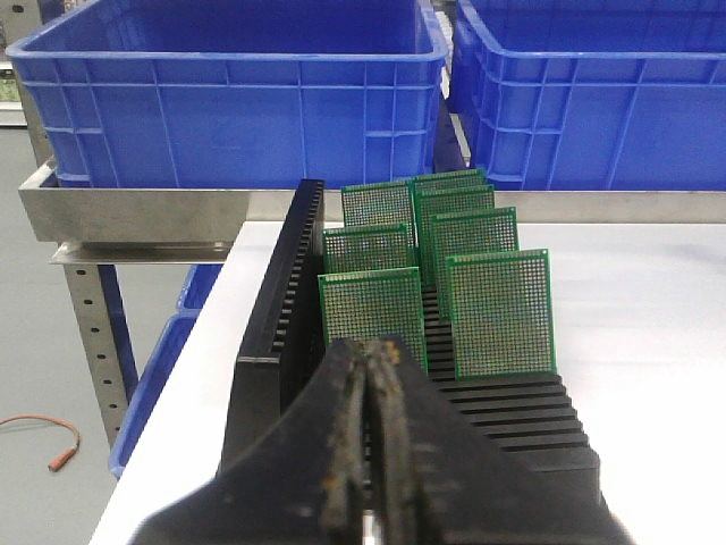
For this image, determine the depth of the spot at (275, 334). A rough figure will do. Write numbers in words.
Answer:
ten inches
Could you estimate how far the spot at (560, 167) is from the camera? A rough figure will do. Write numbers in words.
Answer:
twenty-four inches
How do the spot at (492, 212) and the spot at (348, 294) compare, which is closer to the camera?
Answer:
the spot at (348, 294)
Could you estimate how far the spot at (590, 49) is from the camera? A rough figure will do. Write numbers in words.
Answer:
thirty-two inches
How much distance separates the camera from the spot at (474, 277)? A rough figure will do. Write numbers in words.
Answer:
thirteen inches
